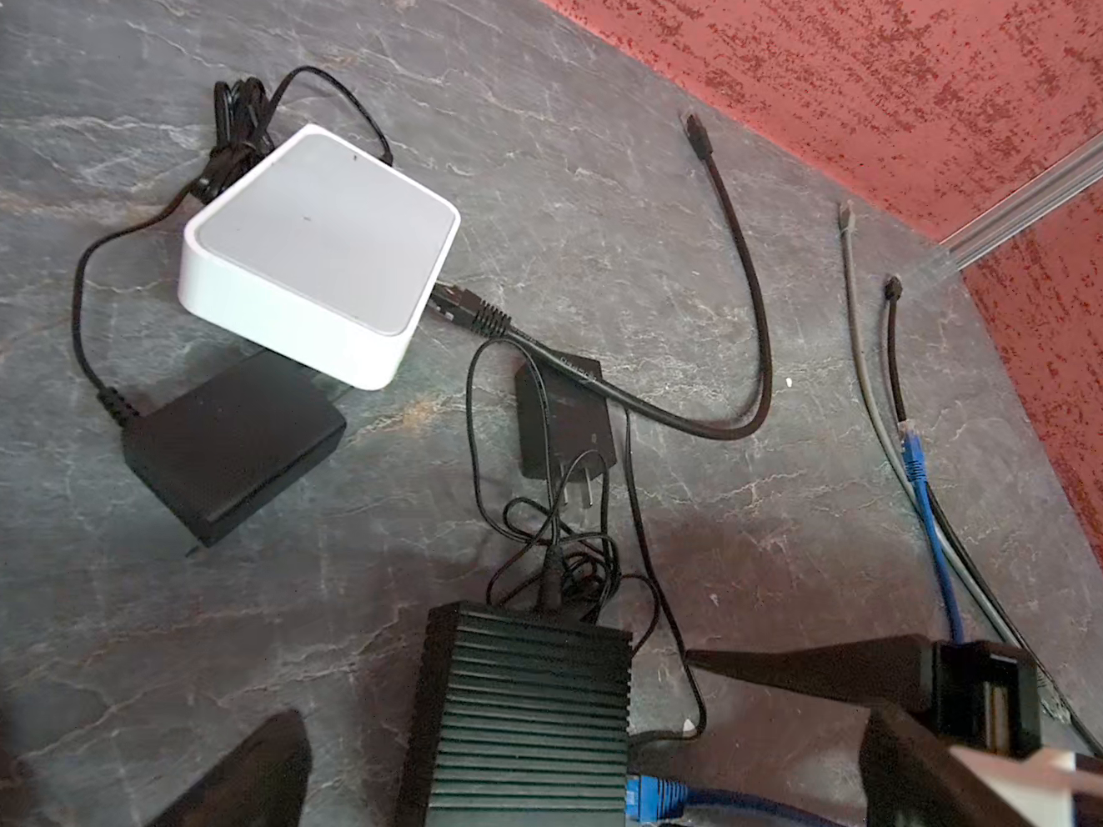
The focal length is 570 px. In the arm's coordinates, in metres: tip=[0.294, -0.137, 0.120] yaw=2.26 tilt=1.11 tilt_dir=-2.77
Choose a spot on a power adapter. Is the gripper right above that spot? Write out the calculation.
Power adapter: pixel (237, 437)
Where the gripper would land: (409, 765)
Offset right in the image ~ -0.065 m
Offset up in the image ~ 0.078 m
Image right, in the arm's axes = (cos(yaw), sin(yaw)) = (cos(2.26), sin(2.26)) = (-0.636, 0.772)
Image up, in the arm's axes = (-sin(yaw), cos(yaw)) = (-0.772, -0.636)
Move = offset right * image right + offset up * image up = -0.065 * (-0.636, 0.772) + 0.078 * (-0.772, -0.636) = (-0.019, -0.100) m
Goal = tip + move = (0.294, -0.137) + (-0.019, -0.100) = (0.275, -0.237) m
Distance to move = sqrt((-0.019)**2 + (-0.100)**2) = 0.102 m
Lined up (within 0.02 m)? 0.102 >= 0.02, so no
